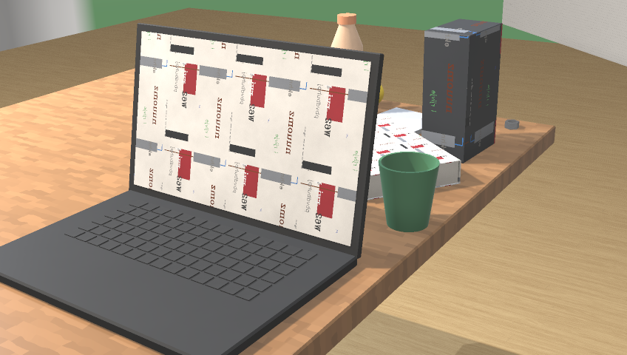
Camera-to-box near (461, 86) range? A rough figure will do.
Roughly 104 centimetres

Camera-to-cup near (408, 188) range? A rough figure will do.
Roughly 85 centimetres

Camera-to-laptop near (218, 194) range? A rough figure will do.
Roughly 90 centimetres

Camera-to-surface at (97, 242) range? A rough figure will do.
Roughly 84 centimetres

Camera-to-surface at (436, 96) range? A rough figure will do.
Roughly 107 centimetres

Camera-to-surface at (431, 69) range? A rough figure will do.
Roughly 106 centimetres

What depth does the camera see the surface at (37, 348) at? A rough figure will do.
Roughly 68 centimetres

